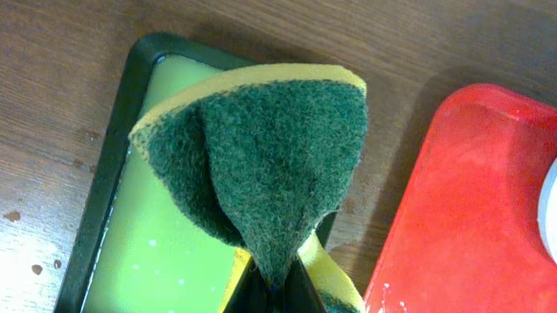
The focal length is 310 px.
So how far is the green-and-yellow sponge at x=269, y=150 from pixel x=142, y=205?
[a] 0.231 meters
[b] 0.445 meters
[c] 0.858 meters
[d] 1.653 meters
[a] 0.231 meters
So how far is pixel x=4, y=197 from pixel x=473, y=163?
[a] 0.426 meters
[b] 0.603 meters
[a] 0.426 meters
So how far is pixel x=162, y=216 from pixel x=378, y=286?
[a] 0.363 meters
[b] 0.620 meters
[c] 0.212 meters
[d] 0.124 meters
[c] 0.212 meters
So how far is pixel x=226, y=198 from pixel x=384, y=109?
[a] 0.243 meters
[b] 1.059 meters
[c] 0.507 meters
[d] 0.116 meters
[a] 0.243 meters
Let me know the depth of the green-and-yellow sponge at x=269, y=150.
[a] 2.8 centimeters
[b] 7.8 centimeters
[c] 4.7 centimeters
[b] 7.8 centimeters
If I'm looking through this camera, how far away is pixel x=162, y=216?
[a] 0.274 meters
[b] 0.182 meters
[a] 0.274 meters
